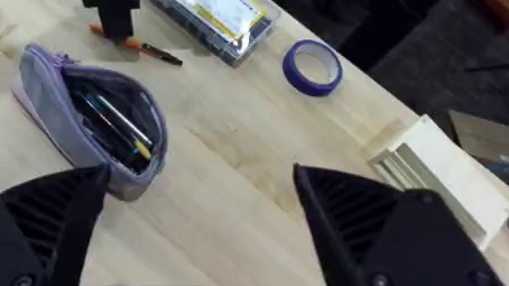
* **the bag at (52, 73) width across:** 11.5 centimeters
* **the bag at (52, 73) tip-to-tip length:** 21.0 centimeters
